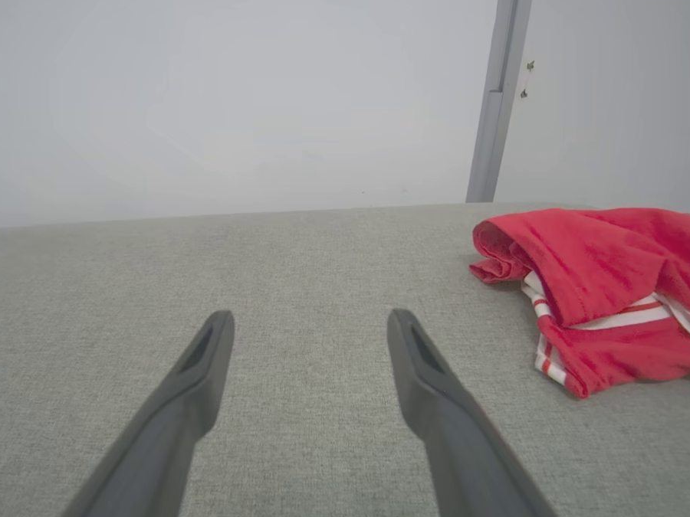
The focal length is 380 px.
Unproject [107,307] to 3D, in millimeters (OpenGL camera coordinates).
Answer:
(-187, -39, -278)

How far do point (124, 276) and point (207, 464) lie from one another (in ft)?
0.654

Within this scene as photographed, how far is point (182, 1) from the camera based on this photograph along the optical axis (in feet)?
1.536

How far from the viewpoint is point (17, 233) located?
0.422 meters

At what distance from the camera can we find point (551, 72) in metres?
0.618

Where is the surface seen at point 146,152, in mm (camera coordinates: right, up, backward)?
(-316, 170, -571)

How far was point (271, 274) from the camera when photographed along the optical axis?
1.026 feet

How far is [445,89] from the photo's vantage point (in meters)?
0.561

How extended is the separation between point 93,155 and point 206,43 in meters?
0.261

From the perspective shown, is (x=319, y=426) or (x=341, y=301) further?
(x=341, y=301)

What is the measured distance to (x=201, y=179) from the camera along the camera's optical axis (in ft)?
1.973

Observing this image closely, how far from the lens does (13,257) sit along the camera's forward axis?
1.180 ft

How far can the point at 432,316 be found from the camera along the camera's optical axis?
272 millimetres

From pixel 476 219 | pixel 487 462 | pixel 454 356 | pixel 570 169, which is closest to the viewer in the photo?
pixel 487 462

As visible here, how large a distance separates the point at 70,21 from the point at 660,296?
2.307ft

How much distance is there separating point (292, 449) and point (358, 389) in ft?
0.166

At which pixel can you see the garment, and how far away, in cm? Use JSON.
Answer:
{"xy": [624, 286], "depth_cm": 24.4}

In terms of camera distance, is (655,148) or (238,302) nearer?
(238,302)
